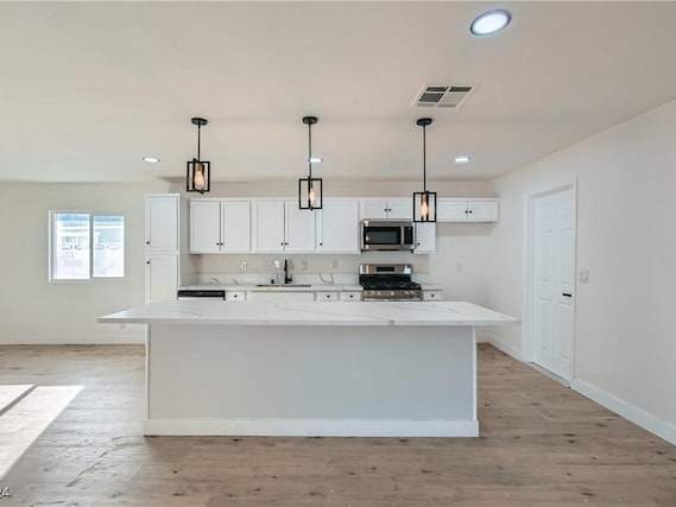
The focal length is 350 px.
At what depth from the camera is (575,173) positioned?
3.48 m

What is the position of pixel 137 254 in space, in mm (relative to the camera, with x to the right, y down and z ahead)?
(-2999, 18, 5059)

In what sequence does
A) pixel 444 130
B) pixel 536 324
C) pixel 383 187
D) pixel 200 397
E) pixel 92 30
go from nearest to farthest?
pixel 92 30 < pixel 200 397 < pixel 444 130 < pixel 536 324 < pixel 383 187

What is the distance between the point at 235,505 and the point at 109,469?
2.99 ft

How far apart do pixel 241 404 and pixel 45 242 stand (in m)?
4.56

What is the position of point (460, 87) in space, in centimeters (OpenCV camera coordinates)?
(77, -106, 225)

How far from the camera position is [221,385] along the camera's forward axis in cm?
256

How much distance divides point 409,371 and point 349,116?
6.47 ft

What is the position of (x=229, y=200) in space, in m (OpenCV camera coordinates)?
(-1.52, -0.75, 4.82)

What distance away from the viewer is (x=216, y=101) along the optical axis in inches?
93.7

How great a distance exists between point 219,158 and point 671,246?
157 inches

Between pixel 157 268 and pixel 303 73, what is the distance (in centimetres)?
363

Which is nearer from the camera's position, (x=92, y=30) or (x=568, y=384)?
(x=92, y=30)

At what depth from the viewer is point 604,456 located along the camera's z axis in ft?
7.77

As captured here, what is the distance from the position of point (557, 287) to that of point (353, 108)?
9.81 ft

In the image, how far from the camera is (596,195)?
3.21 m

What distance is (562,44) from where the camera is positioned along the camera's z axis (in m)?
1.80

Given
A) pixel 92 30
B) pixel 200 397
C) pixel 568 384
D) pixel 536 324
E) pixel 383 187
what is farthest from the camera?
pixel 383 187

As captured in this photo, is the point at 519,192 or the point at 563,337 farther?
the point at 519,192

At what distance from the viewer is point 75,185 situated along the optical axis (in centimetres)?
503

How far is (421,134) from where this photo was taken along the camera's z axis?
3.14 m

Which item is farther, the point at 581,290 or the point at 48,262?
the point at 48,262

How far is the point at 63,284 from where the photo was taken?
502 cm
